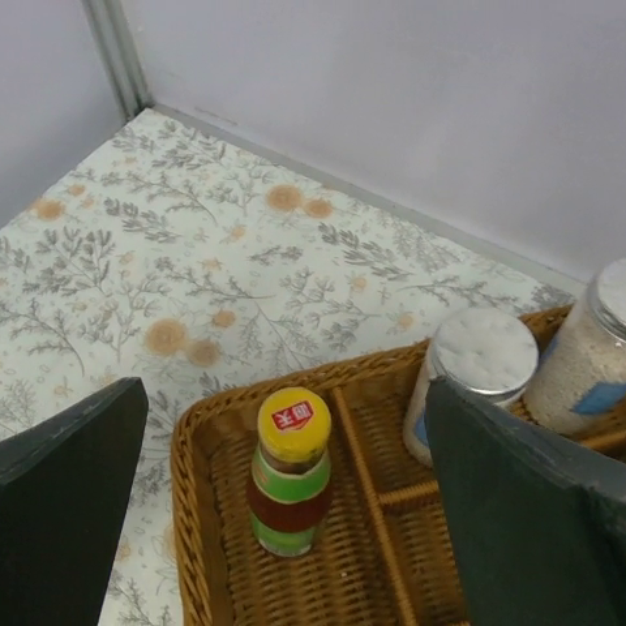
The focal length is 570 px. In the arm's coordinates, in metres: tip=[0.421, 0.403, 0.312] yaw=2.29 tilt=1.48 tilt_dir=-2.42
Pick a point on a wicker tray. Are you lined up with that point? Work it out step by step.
Wicker tray: at (187, 450)
Where the gripper would land if it went straight down: (313, 585)
Error right in the picture ~ -0.084 m
Error up in the picture ~ 0.079 m
Picture right, in the arm's axes = (cos(yaw), sin(yaw)) = (cos(2.29), sin(2.29)) = (-0.659, 0.752)
Picture up, in the arm's axes = (-sin(yaw), cos(yaw)) = (-0.752, -0.659)
Move = error right * picture right + error up * picture up = -0.084 * (-0.659, 0.752) + 0.079 * (-0.752, -0.659) = (-0.004, -0.115) m
New position = tip + move = (0.421, 0.403) + (-0.004, -0.115) = (0.417, 0.288) m
Length of the move = sqrt((-0.004)**2 + (-0.115)**2) = 0.115 m
Lined up (within 0.02 m)? 0.115 >= 0.02, so no
